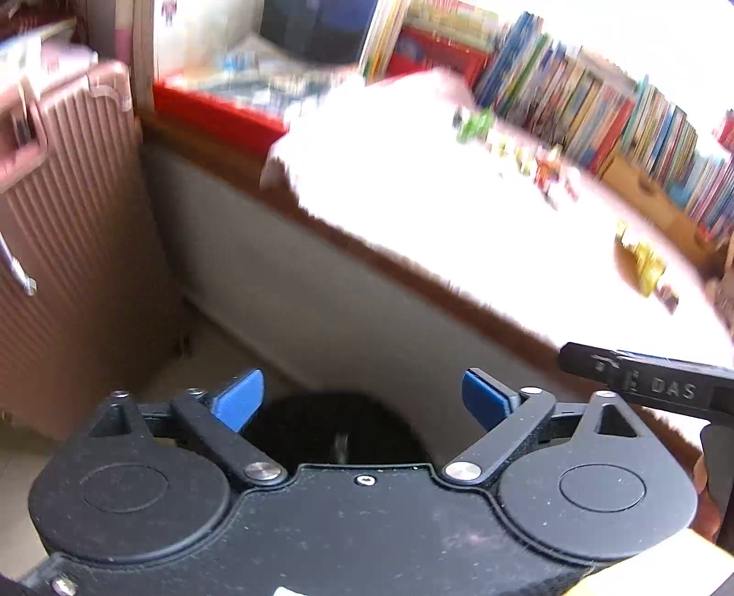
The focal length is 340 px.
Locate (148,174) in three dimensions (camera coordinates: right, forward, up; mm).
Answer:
(-383, 497, 203)

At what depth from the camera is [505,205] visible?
45.3 cm

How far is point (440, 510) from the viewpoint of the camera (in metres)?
0.05

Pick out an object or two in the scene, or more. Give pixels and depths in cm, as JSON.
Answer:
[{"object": "gold wrapper", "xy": [642, 262], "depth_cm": 41.5}, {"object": "ribbed pink suitcase", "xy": [78, 257], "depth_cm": 39.1}, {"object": "red-edged box", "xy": [216, 110], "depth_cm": 37.2}]

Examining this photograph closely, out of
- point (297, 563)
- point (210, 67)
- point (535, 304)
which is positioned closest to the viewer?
point (297, 563)

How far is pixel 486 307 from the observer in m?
0.34

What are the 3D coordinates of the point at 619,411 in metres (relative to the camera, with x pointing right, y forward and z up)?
(0.075, 0.076, -0.036)

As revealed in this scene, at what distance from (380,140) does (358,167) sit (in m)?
0.09

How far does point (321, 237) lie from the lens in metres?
0.39

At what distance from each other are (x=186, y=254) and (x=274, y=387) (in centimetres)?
40.3

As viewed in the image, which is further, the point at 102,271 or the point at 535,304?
the point at 102,271

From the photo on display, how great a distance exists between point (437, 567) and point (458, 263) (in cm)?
33.6

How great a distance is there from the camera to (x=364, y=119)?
43.5cm

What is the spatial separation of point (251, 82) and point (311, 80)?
9.4cm

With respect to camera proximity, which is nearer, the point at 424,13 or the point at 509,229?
the point at 509,229

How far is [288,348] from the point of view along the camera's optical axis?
2.429ft

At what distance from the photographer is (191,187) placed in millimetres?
514

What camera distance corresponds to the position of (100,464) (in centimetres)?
4.8
